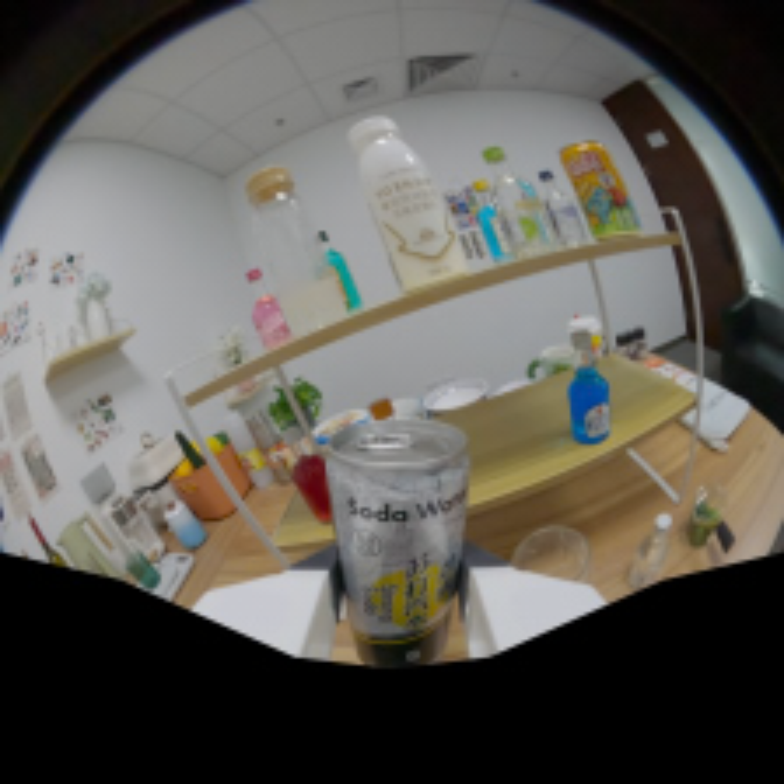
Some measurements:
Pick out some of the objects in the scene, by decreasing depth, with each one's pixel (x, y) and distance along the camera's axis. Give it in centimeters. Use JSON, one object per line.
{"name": "green potted plant", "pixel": [306, 393], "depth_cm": 147.6}
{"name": "blue bottle", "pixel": [187, 530], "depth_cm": 54.1}
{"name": "pink bottle", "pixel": [267, 316], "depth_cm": 31.0}
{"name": "teal bottle", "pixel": [351, 295], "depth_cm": 30.8}
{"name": "two-tier wooden shelf", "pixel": [519, 442], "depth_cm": 28.5}
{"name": "clear glass bottle", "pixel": [565, 215], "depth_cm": 25.0}
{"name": "blue bottle", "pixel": [589, 393], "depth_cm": 21.6}
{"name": "clear glass bowl", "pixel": [554, 551], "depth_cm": 20.7}
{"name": "clear glass bottle", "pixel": [306, 288], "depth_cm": 20.4}
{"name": "clear glass bottle", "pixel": [505, 190], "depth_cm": 17.6}
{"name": "white milk bottle", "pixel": [404, 197], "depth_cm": 17.3}

